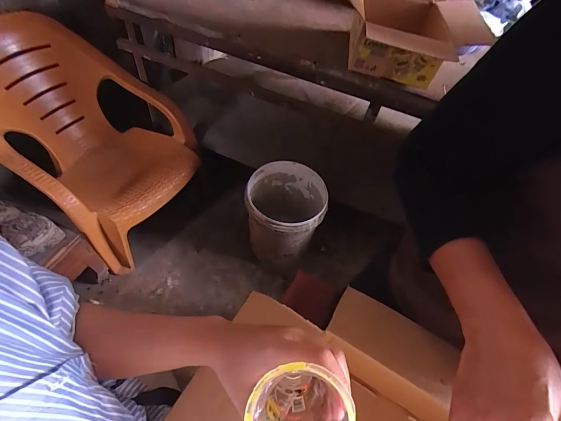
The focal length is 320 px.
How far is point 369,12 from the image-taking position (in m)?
1.152

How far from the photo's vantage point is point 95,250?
1.143 metres

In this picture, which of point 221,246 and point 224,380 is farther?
point 221,246

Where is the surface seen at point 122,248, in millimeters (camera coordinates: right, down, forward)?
(-574, 139, 1172)

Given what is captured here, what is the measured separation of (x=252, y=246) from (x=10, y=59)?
1029 mm

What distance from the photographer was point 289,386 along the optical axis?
0.317 metres

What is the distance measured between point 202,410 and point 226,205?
42.19 inches

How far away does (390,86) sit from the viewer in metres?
0.967

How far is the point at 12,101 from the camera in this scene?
110.4cm

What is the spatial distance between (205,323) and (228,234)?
1114mm

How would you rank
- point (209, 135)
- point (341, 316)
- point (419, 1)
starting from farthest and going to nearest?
point (209, 135)
point (419, 1)
point (341, 316)

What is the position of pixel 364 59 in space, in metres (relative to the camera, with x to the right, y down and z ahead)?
(0.235, -0.425, 0.905)

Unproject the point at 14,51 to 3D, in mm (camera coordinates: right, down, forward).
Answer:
(-876, -523, 1062)

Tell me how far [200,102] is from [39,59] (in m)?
0.598

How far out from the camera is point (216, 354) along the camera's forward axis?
0.274m

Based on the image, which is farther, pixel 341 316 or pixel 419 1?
pixel 419 1

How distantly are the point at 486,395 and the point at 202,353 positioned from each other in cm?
22.9

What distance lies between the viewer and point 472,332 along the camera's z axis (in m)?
0.283

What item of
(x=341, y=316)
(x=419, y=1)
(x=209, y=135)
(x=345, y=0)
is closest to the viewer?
(x=341, y=316)

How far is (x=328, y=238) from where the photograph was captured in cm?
136.6

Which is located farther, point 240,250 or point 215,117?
point 215,117

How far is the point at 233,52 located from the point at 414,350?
946 mm

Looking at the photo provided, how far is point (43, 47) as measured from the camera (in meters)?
1.138
